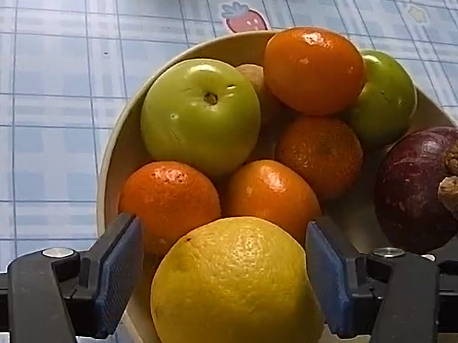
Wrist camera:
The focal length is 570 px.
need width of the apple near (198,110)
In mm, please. I'd estimate 45 mm.
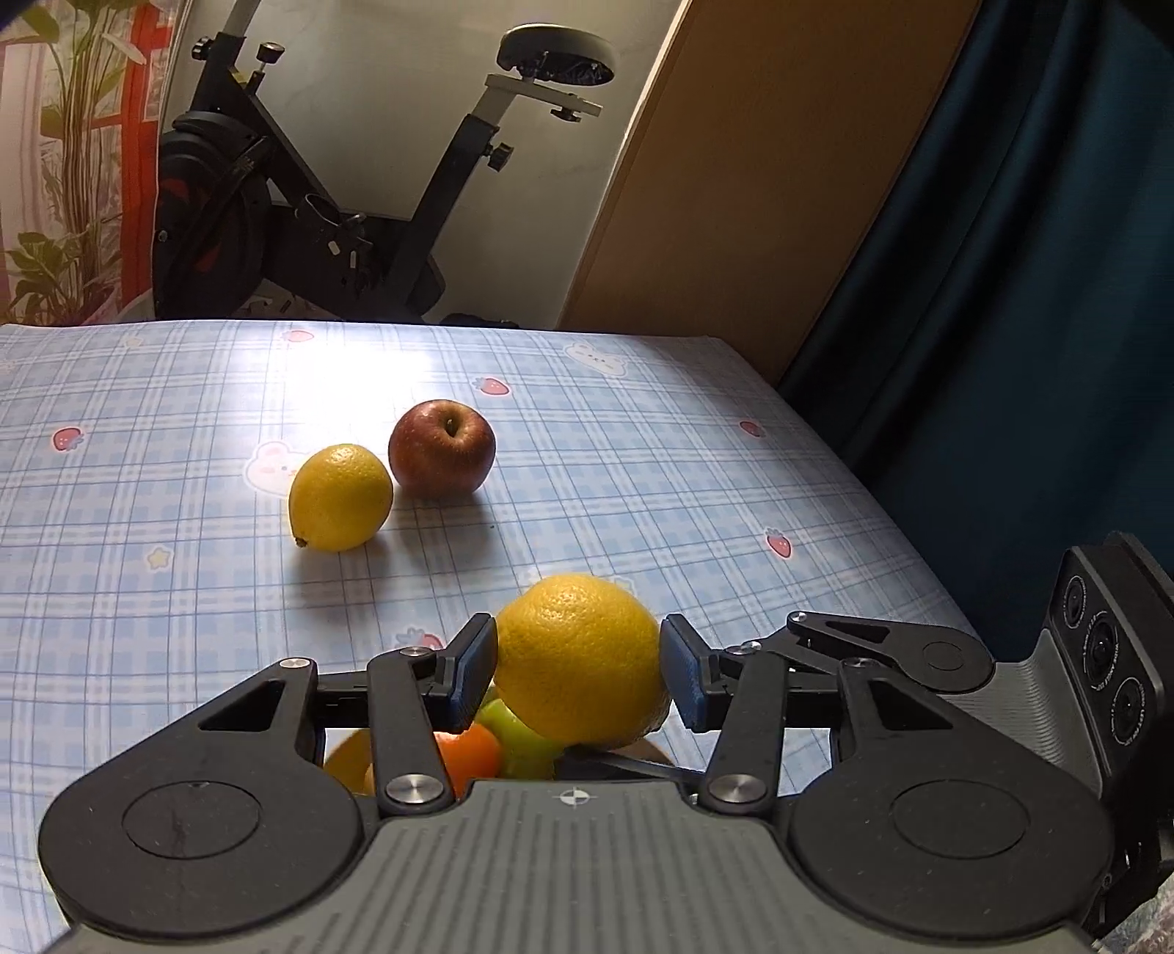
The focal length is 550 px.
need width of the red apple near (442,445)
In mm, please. I'd estimate 67 mm.
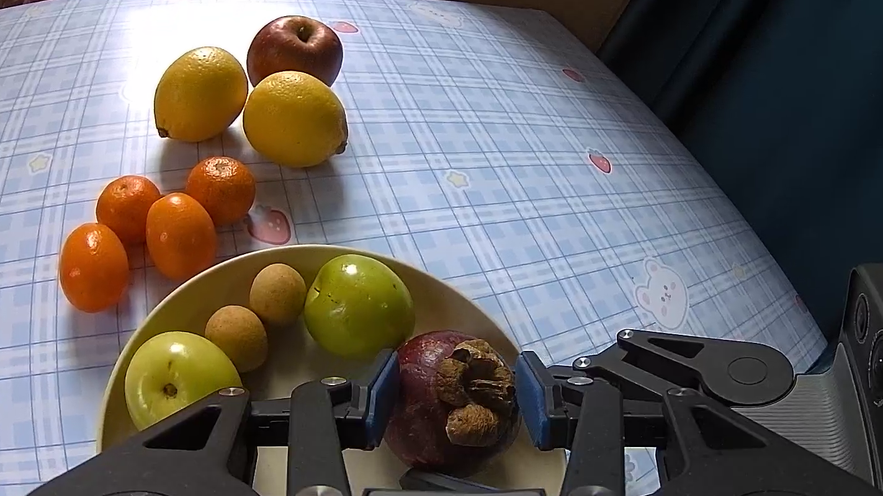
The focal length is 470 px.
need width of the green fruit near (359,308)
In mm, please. I'd estimate 47 mm.
